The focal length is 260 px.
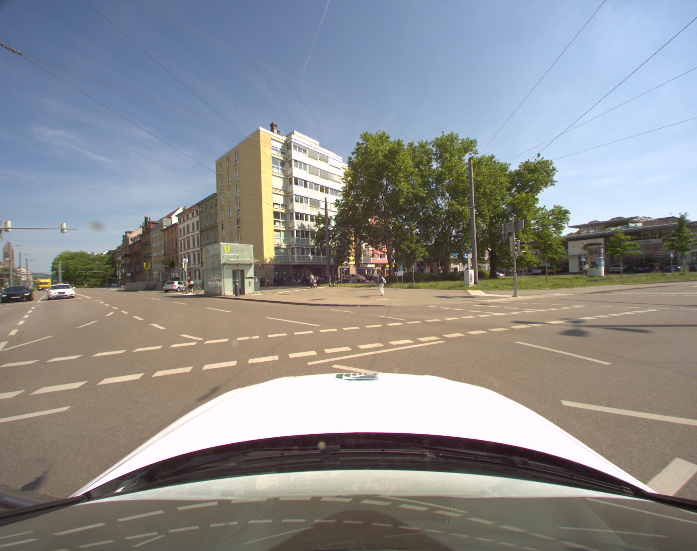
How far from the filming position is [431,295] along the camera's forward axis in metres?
16.5

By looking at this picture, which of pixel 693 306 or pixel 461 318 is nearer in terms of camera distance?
pixel 461 318

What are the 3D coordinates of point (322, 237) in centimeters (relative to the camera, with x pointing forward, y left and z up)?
(3442, 416, 478)

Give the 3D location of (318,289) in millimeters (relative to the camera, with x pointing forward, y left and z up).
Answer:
(25176, 3356, -1441)

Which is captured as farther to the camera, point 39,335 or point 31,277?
point 31,277

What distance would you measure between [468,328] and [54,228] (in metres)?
30.0

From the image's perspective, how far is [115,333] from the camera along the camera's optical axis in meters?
7.50

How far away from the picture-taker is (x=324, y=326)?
7487 millimetres

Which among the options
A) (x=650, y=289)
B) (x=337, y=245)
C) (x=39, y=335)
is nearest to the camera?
(x=39, y=335)

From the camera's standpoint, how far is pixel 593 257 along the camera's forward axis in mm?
30956

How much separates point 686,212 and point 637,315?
113ft

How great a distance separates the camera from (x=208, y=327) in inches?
311

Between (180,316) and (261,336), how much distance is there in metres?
6.18

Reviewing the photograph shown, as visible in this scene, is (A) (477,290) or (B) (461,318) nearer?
(B) (461,318)

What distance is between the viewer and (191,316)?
1033cm

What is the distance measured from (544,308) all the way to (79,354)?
45.9 feet

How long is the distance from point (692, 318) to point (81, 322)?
19.5 m

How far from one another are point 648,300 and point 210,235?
56867 mm

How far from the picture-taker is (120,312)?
1239 cm

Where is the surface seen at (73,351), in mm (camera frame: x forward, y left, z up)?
(5734, 6153, -1676)

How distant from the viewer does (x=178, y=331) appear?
24.1ft

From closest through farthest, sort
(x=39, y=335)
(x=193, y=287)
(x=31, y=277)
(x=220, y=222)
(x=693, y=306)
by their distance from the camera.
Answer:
1. (x=39, y=335)
2. (x=693, y=306)
3. (x=193, y=287)
4. (x=220, y=222)
5. (x=31, y=277)

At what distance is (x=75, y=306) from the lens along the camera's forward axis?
52.4ft
